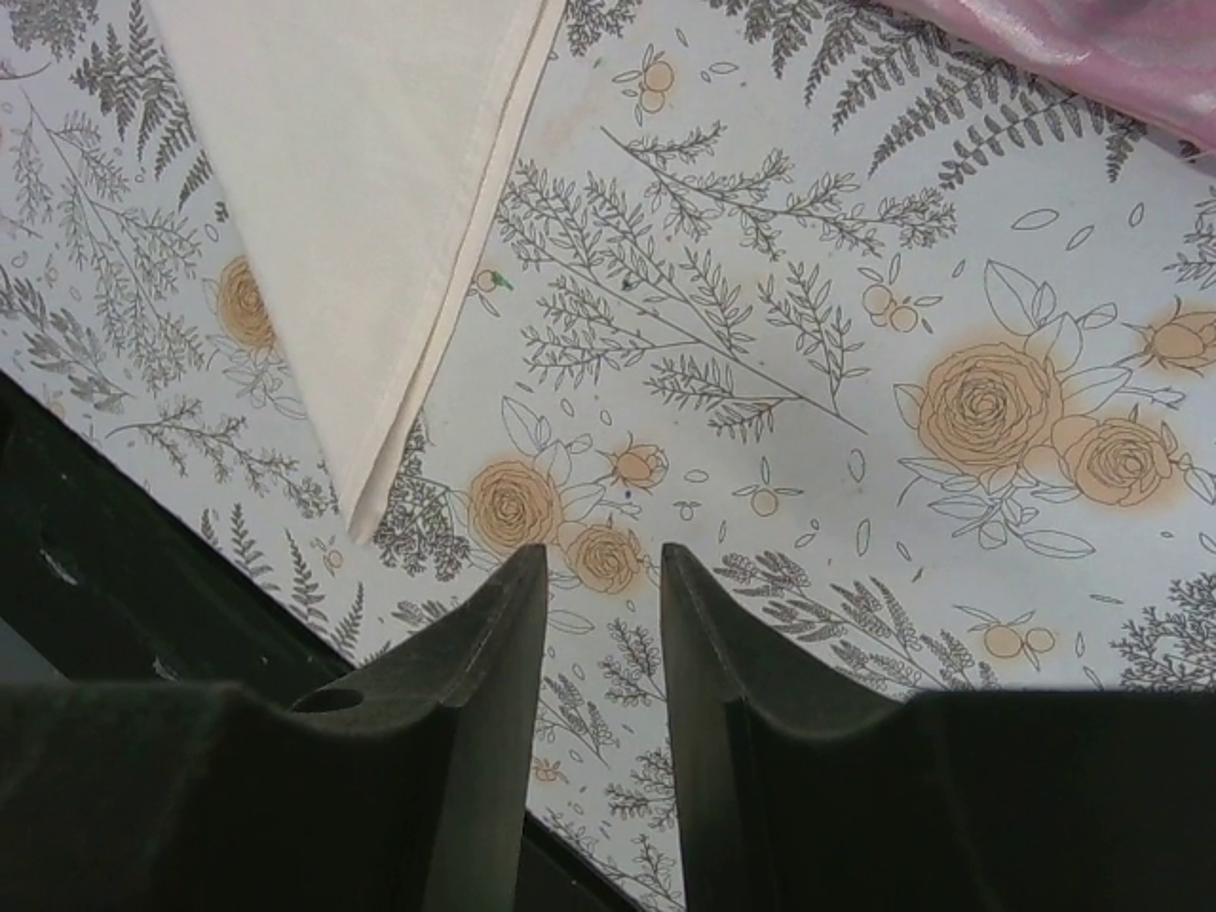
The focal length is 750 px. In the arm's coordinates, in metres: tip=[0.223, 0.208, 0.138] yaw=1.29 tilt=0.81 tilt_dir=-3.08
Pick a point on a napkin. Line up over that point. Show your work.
Napkin: at (361, 122)
Where the gripper would land: (720, 478)
Offset right in the image: about -0.141 m
Offset up in the image: about 0.133 m
Image right, in the arm's axes = (cos(yaw), sin(yaw)) = (cos(1.29), sin(1.29)) = (0.277, 0.961)
Image up, in the arm's axes = (-sin(yaw), cos(yaw)) = (-0.961, 0.277)
Move = offset right * image right + offset up * image up = -0.141 * (0.277, 0.961) + 0.133 * (-0.961, 0.277) = (-0.167, -0.099) m
New position = tip + move = (0.223, 0.208) + (-0.167, -0.099) = (0.056, 0.109) m
Distance to move = sqrt((-0.167)^2 + (-0.099)^2) = 0.194 m
Lined up already (within 0.02 m)? 0.194 >= 0.02, so no
